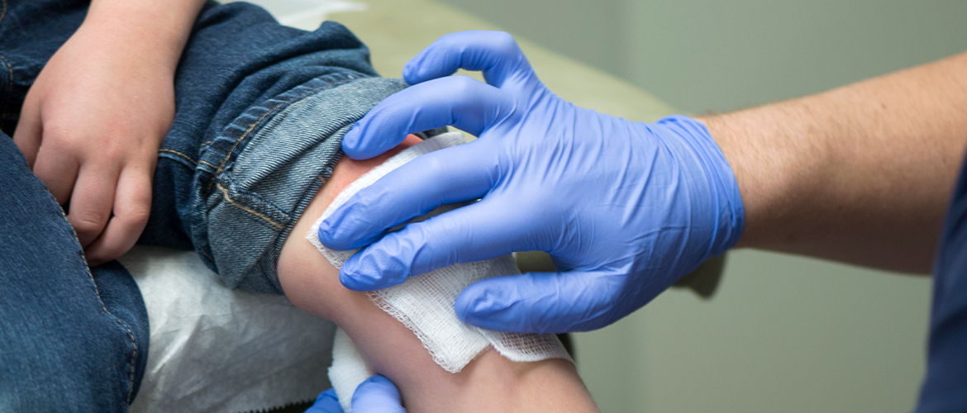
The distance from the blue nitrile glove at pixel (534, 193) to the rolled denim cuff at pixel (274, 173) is 12.1 cm.
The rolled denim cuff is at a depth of 30.0 cm.
